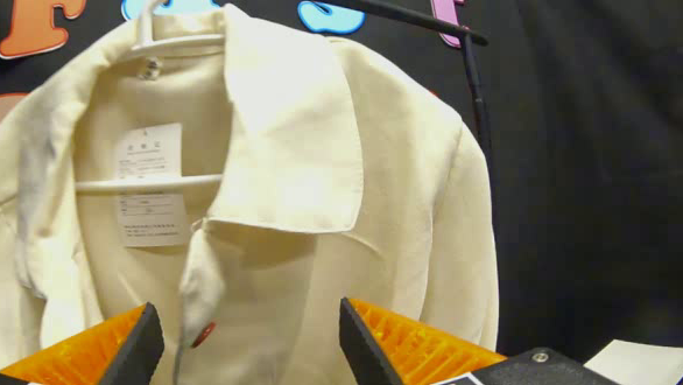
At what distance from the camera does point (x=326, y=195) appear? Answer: 16.2 cm.
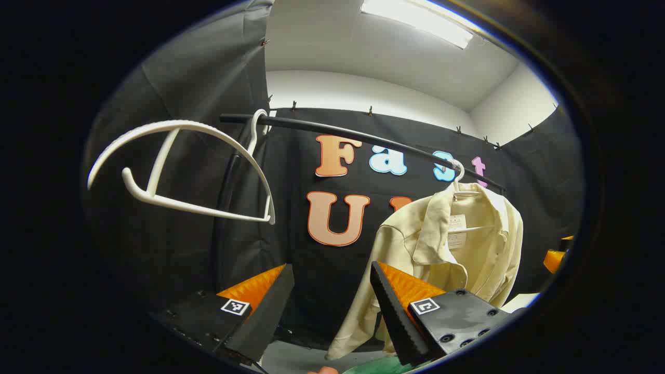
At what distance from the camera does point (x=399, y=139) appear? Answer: 104.5 cm.
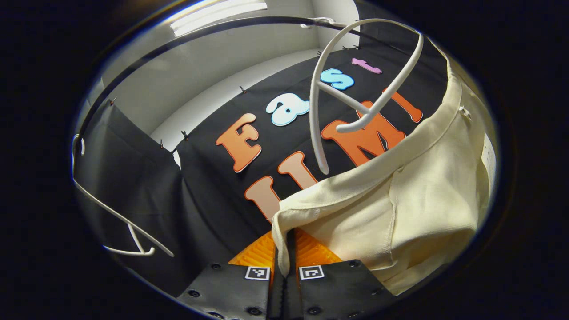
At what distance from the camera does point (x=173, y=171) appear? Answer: 71.7 cm.
